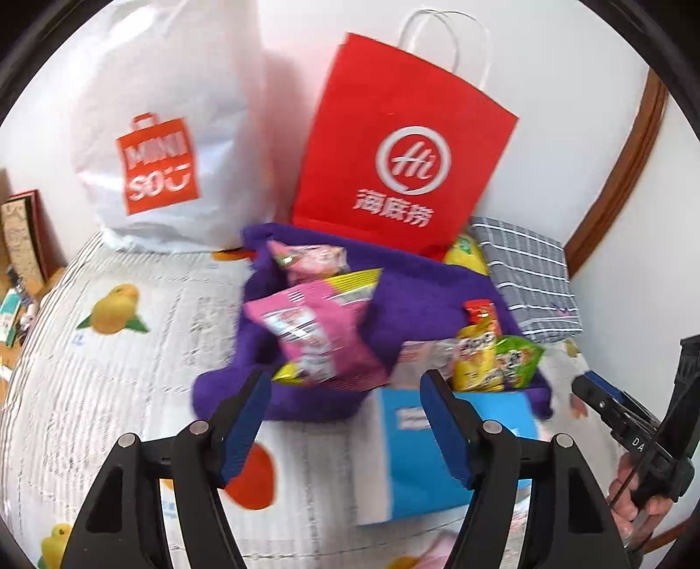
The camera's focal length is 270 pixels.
Operator: What's the length of the vector from the spot at pixel (274, 367) to the spot at pixel (120, 297)?
Options: 52.5 centimetres | 18.3 centimetres | 37.0 centimetres | 26.0 centimetres
Robot: 18.3 centimetres
Operator: How far into the scene is the spot at pixel (331, 382), counting from the camera?
Options: 5.0 centimetres | 9.6 centimetres | 18.2 centimetres
Robot: 18.2 centimetres
Operator: How far does the spot at pixel (406, 283) lie from the point of view of this shot?
Options: 69.0 centimetres | 34.9 centimetres
Robot: 34.9 centimetres
Operator: The spot at pixel (120, 297) is less than 31 centimetres from camera, true?
Options: Yes | No
Robot: Yes
Operator: From where this photo was taken, how far away is the spot at pixel (274, 367)?
Options: 5.1 centimetres | 18.2 centimetres | 9.6 centimetres | 2.7 centimetres
Robot: 18.2 centimetres
Operator: Distance of the spot at pixel (154, 269) from the lens?
Options: 101.1 centimetres | 38.8 centimetres | 62.6 centimetres | 24.0 centimetres
Robot: 24.0 centimetres
